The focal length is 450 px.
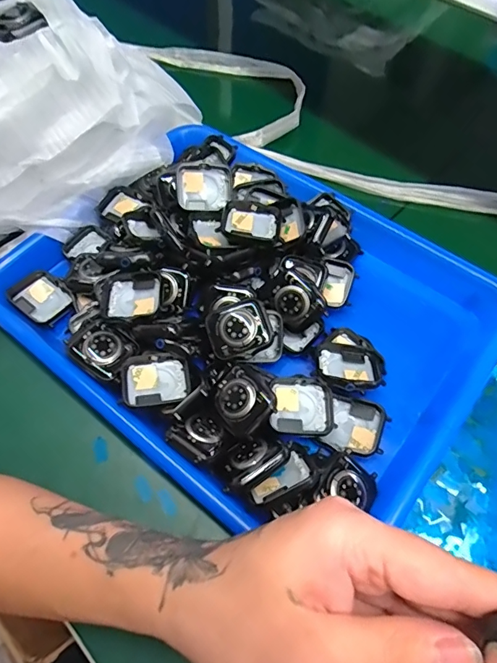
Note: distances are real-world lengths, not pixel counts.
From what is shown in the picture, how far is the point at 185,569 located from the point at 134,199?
0.297 meters

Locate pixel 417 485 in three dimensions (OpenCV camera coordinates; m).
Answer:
(0.099, 0.090, 0.265)

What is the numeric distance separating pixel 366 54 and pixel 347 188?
50.5cm

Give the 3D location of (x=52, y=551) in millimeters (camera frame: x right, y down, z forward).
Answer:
(-90, 101, 208)

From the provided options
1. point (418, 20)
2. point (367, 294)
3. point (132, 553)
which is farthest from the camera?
point (418, 20)

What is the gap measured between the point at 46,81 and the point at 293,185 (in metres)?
0.191

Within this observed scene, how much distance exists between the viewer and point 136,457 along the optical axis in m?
0.304

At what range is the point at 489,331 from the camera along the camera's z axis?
31.6 cm

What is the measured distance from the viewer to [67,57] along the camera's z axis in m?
0.307

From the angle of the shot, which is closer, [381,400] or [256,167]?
[381,400]

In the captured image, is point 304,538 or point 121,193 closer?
point 304,538

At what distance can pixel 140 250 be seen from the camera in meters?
0.330

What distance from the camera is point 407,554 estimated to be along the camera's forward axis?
0.157 metres

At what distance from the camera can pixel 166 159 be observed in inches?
15.29

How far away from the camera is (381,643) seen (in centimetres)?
15.4

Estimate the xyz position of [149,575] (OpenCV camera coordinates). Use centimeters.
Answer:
(-4.1, 10.1, 18.8)

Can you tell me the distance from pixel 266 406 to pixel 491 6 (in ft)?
1.982

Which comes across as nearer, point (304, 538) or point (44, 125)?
point (304, 538)

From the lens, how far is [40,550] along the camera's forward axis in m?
0.210

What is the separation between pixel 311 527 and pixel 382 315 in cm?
22.1

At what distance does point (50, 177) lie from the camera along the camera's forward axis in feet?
1.154

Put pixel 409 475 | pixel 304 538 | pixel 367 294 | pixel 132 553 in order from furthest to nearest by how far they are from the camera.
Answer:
pixel 367 294 → pixel 409 475 → pixel 132 553 → pixel 304 538

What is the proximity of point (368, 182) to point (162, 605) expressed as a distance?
37.1cm
